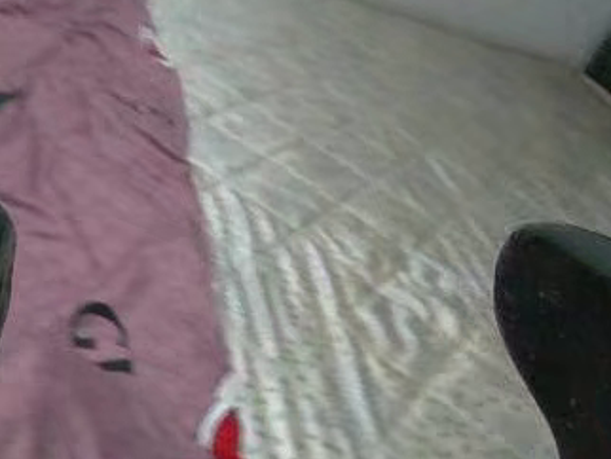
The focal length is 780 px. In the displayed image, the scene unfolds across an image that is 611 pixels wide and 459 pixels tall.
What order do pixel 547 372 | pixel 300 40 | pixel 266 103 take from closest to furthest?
1. pixel 547 372
2. pixel 266 103
3. pixel 300 40

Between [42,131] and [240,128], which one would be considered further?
[240,128]

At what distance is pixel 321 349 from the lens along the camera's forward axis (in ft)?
2.138

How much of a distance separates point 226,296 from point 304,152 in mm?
314

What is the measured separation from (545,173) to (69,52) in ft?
2.429

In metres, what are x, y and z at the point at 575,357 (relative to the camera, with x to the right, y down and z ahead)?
(0.029, 0.014, 0.089)

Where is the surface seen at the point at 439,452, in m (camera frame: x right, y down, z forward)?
(0.100, 0.171, 0.616)

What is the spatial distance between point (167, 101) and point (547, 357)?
0.802 metres

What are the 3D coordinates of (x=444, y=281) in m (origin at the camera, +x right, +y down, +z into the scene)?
(0.141, 0.053, 0.825)

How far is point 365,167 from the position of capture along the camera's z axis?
0.958 metres

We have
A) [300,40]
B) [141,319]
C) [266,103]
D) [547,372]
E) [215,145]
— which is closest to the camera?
[547,372]

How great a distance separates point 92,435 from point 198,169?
41.0 cm

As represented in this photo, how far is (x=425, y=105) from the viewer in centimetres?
124.1

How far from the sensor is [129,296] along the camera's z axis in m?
0.557

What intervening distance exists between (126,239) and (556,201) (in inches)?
28.90

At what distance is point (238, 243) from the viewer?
0.720 metres

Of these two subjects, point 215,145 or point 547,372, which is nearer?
point 547,372

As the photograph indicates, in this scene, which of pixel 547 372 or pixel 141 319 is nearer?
pixel 547 372

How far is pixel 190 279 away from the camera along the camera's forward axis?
59.3cm

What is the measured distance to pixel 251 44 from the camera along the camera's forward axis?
1.133 meters

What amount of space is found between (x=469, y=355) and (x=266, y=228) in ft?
0.727

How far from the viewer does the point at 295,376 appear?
24.12 inches

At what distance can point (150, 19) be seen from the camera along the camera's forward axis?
1.041 m
